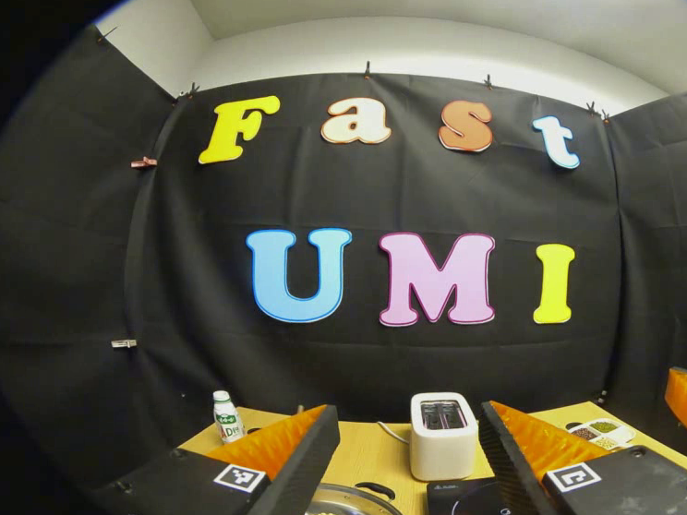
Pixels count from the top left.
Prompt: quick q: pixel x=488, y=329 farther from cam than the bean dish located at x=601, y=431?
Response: Yes.

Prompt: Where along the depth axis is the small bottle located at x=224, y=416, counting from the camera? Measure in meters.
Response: ~0.524 meters.

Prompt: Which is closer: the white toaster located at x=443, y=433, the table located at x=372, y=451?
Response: The white toaster.

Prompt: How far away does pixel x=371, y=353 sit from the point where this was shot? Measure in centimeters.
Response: ~85.6 centimeters.

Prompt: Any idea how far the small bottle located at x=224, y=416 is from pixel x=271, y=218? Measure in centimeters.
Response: ~68.7 centimeters.

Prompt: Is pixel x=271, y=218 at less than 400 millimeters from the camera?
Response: No.

